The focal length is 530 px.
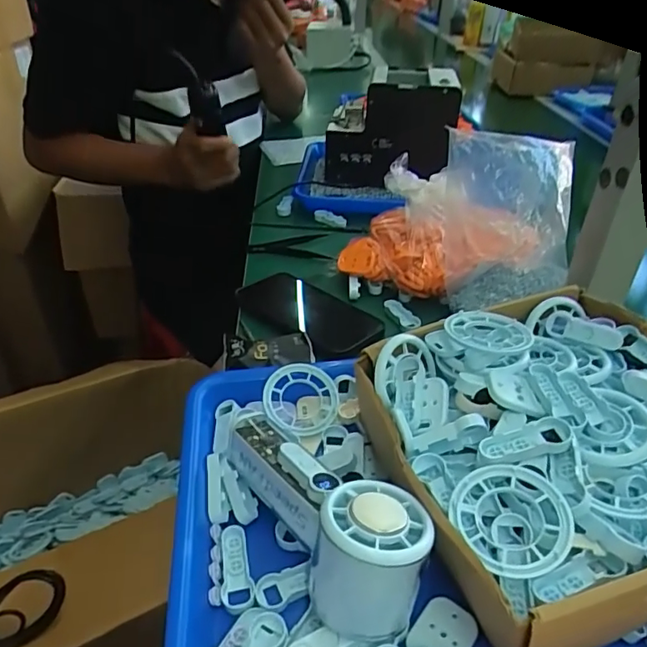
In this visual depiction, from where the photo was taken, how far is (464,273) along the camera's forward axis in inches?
19.90

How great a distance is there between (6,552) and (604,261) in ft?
2.74

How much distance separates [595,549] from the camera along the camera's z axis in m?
0.26

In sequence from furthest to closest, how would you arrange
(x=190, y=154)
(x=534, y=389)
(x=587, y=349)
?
(x=190, y=154) > (x=587, y=349) > (x=534, y=389)

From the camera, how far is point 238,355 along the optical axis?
439mm

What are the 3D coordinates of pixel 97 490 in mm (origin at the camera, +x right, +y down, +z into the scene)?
(-354, 262, 829)

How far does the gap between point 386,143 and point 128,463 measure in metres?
0.63

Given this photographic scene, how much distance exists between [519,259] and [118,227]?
918mm

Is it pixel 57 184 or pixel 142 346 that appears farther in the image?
pixel 142 346

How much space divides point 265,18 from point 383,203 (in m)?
0.28

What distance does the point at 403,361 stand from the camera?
350mm

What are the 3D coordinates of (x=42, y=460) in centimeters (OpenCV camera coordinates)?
(-39.9, 19.5, 75.3)

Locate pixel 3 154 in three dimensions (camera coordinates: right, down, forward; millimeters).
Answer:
(-697, -368, 1155)

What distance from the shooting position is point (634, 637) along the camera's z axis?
0.28 metres

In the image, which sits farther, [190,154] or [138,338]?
[138,338]

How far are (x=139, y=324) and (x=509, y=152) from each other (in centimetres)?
112.7

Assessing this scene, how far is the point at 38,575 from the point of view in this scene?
468 millimetres

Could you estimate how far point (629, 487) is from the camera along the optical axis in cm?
27.7

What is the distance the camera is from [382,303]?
0.53 meters

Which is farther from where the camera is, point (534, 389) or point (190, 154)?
point (190, 154)

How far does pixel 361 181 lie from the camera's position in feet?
2.54

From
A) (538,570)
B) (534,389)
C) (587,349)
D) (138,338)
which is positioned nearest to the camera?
(538,570)

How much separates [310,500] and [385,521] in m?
0.05
